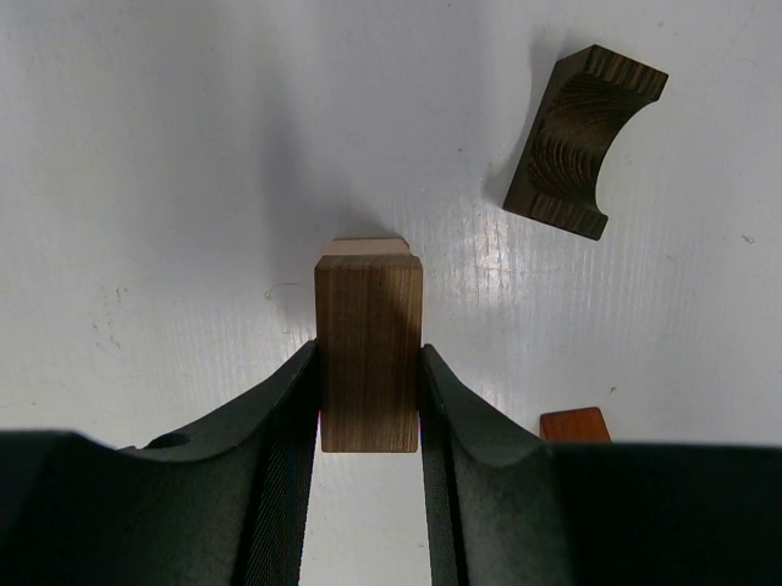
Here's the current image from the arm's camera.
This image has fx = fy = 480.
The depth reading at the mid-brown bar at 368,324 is 14 cm.
